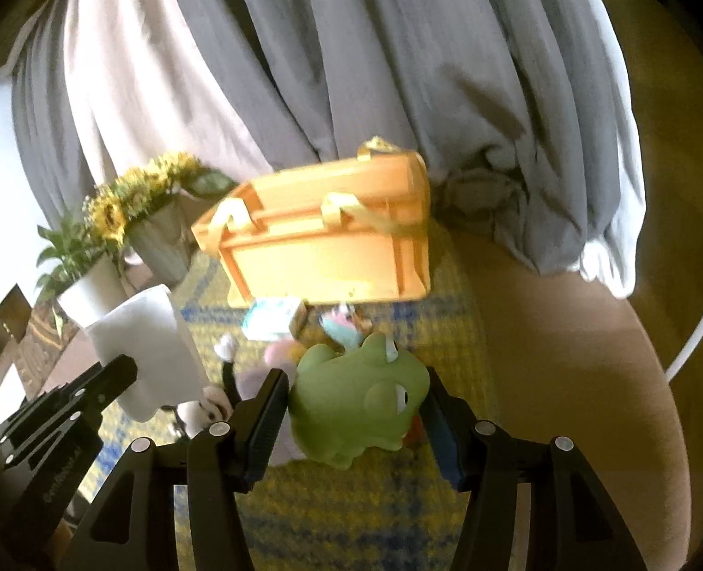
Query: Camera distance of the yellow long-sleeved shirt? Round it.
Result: I don't see the yellow long-sleeved shirt anywhere in the frame.
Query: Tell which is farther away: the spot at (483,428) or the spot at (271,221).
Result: the spot at (271,221)
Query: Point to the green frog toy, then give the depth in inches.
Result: (356,404), 4 inches
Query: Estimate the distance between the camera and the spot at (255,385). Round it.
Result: 8 inches
